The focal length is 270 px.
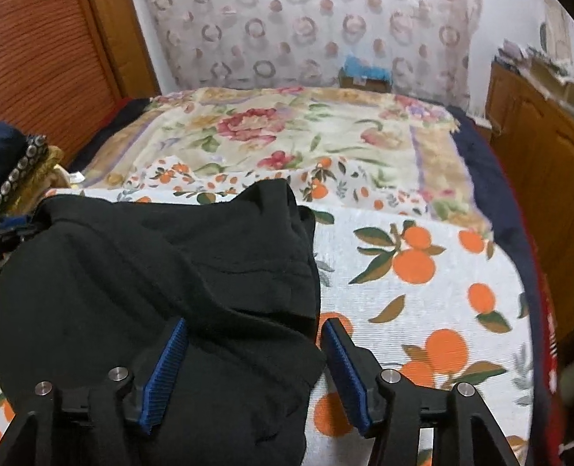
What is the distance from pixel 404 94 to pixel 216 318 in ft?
6.297

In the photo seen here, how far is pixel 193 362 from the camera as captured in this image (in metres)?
0.097

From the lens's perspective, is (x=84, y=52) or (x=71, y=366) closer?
(x=71, y=366)

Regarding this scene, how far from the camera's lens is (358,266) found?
151 millimetres

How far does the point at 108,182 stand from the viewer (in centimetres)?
71.4

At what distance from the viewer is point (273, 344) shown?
107 millimetres

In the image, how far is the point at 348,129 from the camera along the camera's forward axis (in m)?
0.838

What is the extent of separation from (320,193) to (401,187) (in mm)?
302

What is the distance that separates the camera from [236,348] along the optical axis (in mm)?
104

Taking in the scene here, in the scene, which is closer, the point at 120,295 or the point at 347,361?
the point at 347,361

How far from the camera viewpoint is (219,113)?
102.3 cm

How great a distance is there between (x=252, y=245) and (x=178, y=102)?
121.2 centimetres

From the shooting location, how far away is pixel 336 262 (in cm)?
15.4

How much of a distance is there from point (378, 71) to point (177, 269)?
70.29 inches

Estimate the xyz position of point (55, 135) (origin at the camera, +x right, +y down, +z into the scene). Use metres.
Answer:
(-0.859, -0.401, 0.707)

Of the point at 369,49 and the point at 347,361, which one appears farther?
the point at 369,49

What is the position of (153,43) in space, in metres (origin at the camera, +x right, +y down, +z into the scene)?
(-0.976, -1.528, 1.570)
